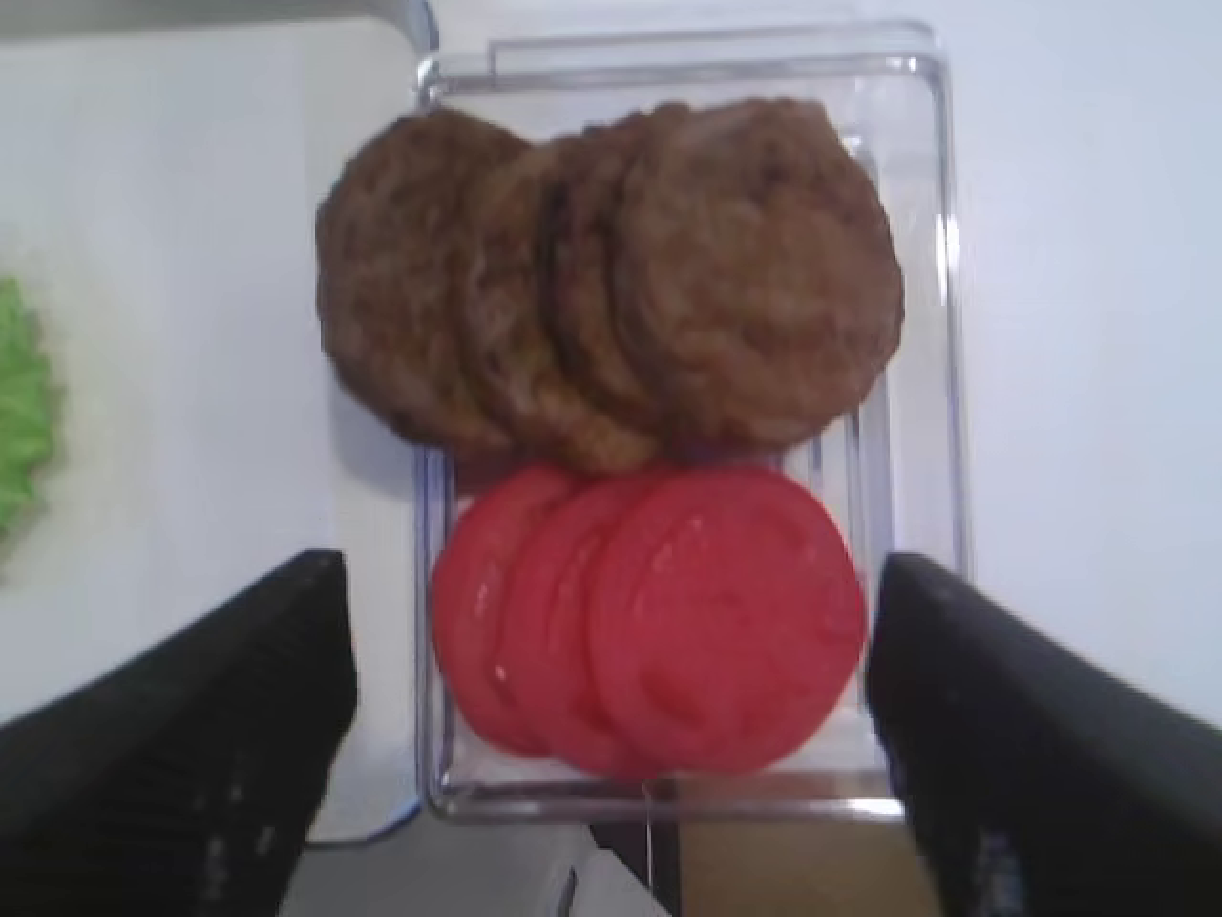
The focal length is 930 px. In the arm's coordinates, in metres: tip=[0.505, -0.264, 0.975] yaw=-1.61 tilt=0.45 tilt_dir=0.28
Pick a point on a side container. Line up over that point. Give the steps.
Side container: pixel (917, 289)
Spot straight below the gripper: (676, 551)
Error right in the picture ~ 0.066 m
Error up in the picture ~ 0.073 m
Picture right, in the arm's axes = (cos(yaw), sin(yaw)) = (cos(-1.61), sin(-1.61)) = (-0.039, -0.999)
Picture up, in the arm's axes = (-sin(yaw), cos(yaw)) = (0.999, -0.039)
Move = error right * picture right + error up * picture up = 0.066 * (-0.039, -0.999) + 0.073 * (0.999, -0.039) = (0.070, -0.069) m
Goal = tip + move = (0.505, -0.264) + (0.070, -0.069) = (0.575, -0.333) m
Distance to move = sqrt(0.070**2 + (-0.069)**2) = 0.098 m
Already lined up (within 0.02 m)? 0.098 >= 0.02, so no
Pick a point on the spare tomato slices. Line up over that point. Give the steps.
Spare tomato slices: pixel (659, 612)
Spot straight below the gripper: (676, 551)
Error right in the picture ~ -0.003 m
Error up in the picture ~ -0.014 m
Picture right, in the arm's axes = (cos(yaw), sin(yaw)) = (cos(-1.61), sin(-1.61)) = (-0.039, -0.999)
Picture up, in the arm's axes = (-sin(yaw), cos(yaw)) = (0.999, -0.039)
Move = error right * picture right + error up * picture up = -0.003 * (-0.039, -0.999) + (-0.014) * (0.999, -0.039) = (-0.014, 0.004) m
Goal = tip + move = (0.505, -0.264) + (-0.014, 0.004) = (0.491, -0.260) m
Distance to move = sqrt((-0.014)**2 + 0.004**2) = 0.015 m
Already lined up (within 0.02 m)? 0.015 < 0.02, so yes
